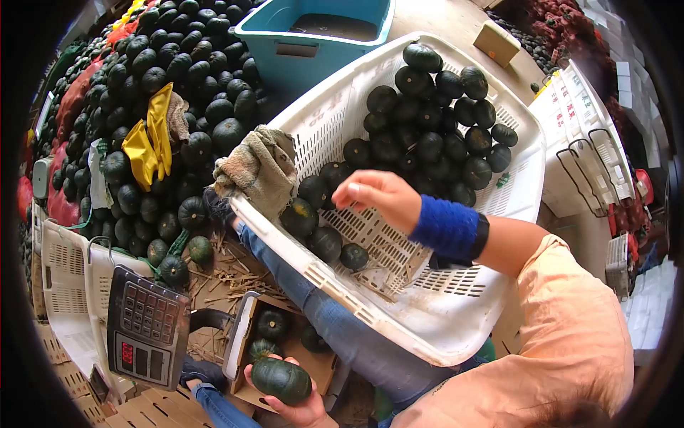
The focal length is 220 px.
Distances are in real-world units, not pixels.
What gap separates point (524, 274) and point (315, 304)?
32.1cm

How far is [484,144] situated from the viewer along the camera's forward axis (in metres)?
0.522

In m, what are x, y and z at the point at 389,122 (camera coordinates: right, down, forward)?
(0.112, -0.244, 0.569)

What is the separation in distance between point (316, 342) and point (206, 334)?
38.2cm

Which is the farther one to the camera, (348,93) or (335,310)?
(348,93)

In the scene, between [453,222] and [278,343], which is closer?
[453,222]

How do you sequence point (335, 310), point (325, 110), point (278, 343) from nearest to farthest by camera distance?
point (335, 310) < point (325, 110) < point (278, 343)

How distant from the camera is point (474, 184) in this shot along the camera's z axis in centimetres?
55.7

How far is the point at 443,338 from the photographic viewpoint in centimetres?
31.1

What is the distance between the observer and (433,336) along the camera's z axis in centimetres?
34.0

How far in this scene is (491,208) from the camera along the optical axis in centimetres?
50.5

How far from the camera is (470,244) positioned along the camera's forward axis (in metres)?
0.244

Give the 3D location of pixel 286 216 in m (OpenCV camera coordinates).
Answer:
(-0.137, 0.013, 0.464)

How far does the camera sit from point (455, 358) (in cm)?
24.1

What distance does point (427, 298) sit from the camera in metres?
0.467

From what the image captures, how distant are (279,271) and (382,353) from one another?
24.5 centimetres

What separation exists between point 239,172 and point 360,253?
392mm

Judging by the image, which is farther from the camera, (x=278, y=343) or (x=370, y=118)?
(x=370, y=118)

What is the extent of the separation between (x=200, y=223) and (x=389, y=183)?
566 millimetres

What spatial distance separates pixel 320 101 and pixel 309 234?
0.287 m

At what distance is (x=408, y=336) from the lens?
0.246 metres

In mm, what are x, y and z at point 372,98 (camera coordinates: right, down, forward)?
(57, -271, 484)

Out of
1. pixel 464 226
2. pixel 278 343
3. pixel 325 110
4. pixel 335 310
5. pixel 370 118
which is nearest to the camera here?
pixel 464 226
